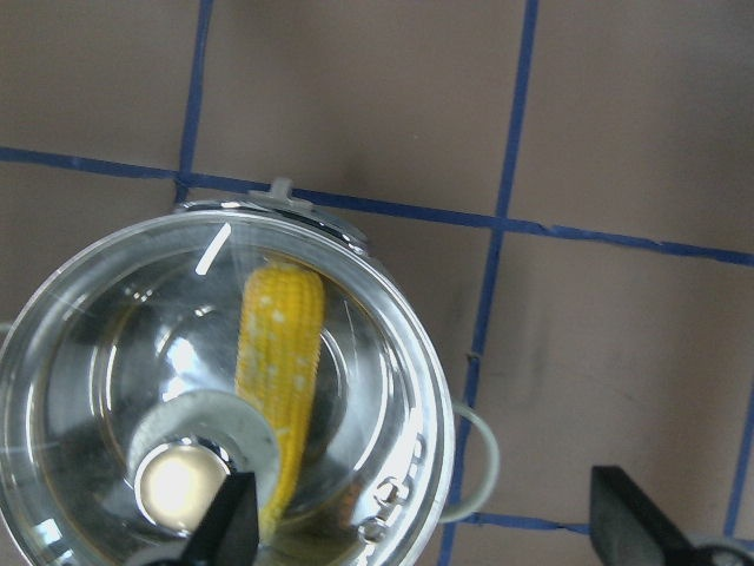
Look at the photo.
### What's the forward offset of the lid from the fingertips along the tool axis in m? Answer in JSON.
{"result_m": 0.211}

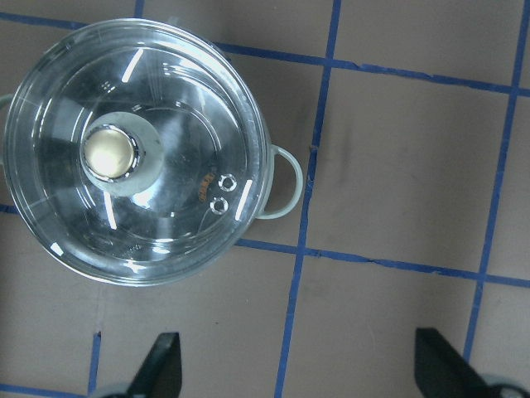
### What's the forward offset of the lid at <137, 145> from the fingertips along the tool axis in m? Answer in JSON.
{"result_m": 0.144}

